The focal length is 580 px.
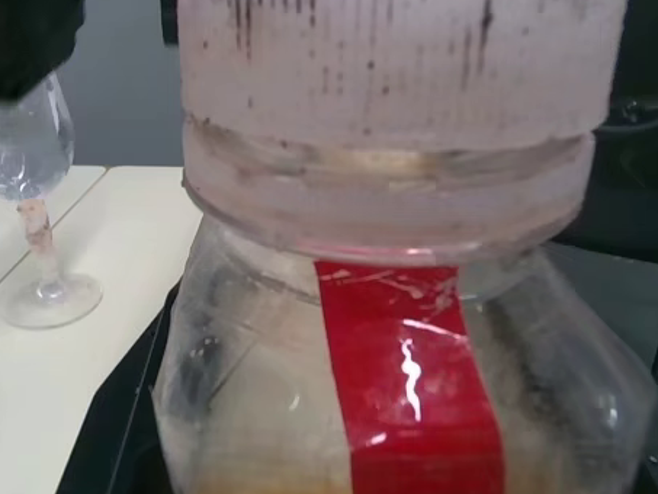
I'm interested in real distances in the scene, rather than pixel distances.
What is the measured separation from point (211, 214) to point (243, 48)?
0.77 inches

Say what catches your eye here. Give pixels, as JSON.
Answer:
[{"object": "wine glass", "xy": [25, 214]}]

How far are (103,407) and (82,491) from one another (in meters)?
0.010

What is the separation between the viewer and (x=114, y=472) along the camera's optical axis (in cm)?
6.0

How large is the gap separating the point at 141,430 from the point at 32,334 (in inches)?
14.30

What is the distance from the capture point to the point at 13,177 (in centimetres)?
35.2

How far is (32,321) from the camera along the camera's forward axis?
38.4cm

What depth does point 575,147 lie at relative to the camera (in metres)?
0.063

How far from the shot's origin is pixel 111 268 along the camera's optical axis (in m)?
0.451

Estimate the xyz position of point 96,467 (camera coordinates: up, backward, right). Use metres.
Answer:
(-0.024, -0.061, -0.025)

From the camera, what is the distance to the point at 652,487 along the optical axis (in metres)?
0.065

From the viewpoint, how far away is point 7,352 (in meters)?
0.362

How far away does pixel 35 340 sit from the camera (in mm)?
373

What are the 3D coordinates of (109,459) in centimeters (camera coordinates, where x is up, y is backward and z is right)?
(-2.3, -6.1, -2.4)

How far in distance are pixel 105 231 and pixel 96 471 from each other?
475 millimetres
